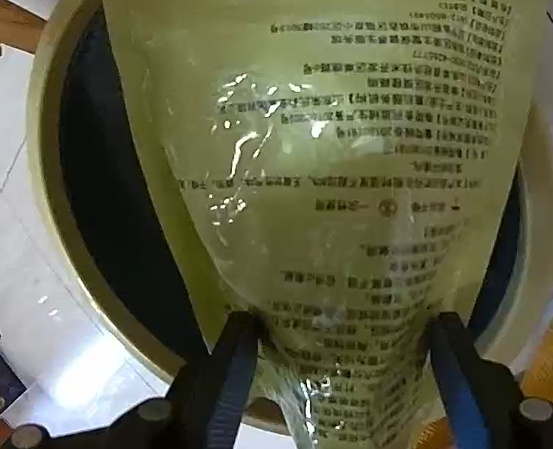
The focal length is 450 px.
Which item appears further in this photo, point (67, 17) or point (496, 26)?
point (67, 17)

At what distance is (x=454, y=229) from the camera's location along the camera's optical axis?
0.11 metres

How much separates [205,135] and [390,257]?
5.4cm

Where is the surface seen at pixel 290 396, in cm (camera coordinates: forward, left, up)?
(12.7, -0.3, -5.1)

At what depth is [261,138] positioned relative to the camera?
0.342 feet

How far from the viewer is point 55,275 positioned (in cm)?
71.0

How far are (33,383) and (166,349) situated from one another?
3.697 ft

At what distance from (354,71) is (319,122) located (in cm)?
1.4

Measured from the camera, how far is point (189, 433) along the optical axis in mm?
76

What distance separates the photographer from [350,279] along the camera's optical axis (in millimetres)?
108

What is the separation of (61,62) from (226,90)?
111 millimetres

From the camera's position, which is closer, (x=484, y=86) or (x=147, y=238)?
(x=484, y=86)

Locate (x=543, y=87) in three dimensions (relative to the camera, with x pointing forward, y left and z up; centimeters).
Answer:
(29.4, -20.6, 10.7)

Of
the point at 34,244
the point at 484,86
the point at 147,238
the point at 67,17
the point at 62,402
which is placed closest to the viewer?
the point at 484,86

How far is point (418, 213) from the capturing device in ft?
0.33

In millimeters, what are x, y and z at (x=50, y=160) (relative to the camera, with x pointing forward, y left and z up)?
(197, 110, 29)

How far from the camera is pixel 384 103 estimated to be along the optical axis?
95mm

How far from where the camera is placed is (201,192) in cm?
11.4

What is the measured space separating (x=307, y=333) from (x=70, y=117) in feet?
0.51

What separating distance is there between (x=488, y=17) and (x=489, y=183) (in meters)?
0.04

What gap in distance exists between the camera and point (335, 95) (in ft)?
0.32

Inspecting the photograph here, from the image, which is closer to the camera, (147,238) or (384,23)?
(384,23)

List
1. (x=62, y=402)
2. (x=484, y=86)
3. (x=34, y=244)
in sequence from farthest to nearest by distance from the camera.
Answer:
(x=62, y=402)
(x=34, y=244)
(x=484, y=86)
